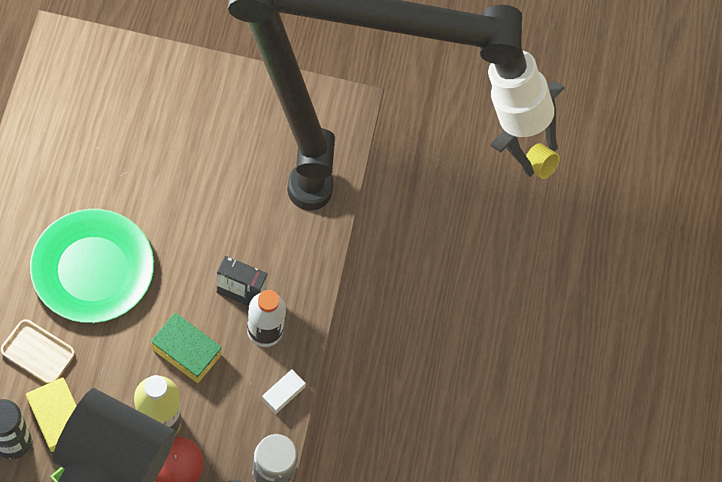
**does the tray at column 37, row 352 exceed 1.1 metres in distance from the camera
[A] No
[B] Yes**
B

**depth check: the spot at column 41, row 26 vs the spot at column 288, row 93, which is farther
[A] the spot at column 41, row 26
[B] the spot at column 288, row 93**
A

**What's the straight distance from the spot at column 288, row 93 over to the spot at column 169, row 477?
[A] 2.43 metres
[B] 1.17 metres
[C] 0.56 metres**
C

**What's the distance to the box at column 240, row 281 from the camera position?
[A] 2.17 metres
[B] 6.42 metres
[C] 11.02 metres
[D] 3.74 metres**
A

**does the sponge at column 52, row 409 sit further than 4.8 metres away from the lens
[A] No
[B] Yes**
A

**What's the range from the camera to the spot at column 121, row 257?
[A] 0.60 metres
[B] 2.26 metres
[C] 1.17 metres
[D] 0.31 metres**
B

**What is the depth value of the spot at column 196, row 326?
[A] 2.24 metres
[B] 4.08 metres**
A

